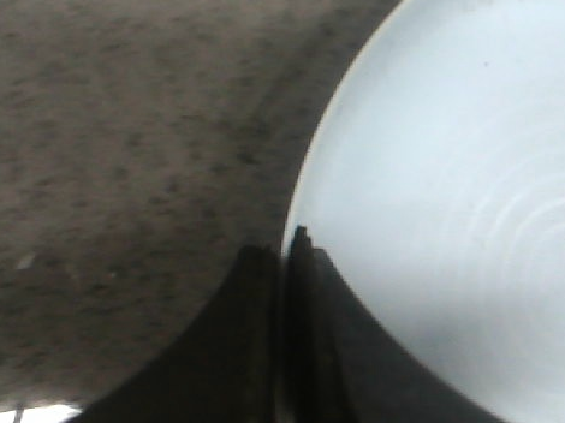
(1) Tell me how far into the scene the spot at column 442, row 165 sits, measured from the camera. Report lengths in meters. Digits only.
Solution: 0.154
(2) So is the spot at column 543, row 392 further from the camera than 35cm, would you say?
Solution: no
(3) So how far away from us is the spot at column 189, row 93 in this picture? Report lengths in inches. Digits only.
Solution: 7.0
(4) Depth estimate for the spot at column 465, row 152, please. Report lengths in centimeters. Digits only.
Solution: 15.6
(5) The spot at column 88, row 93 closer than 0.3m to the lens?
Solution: yes
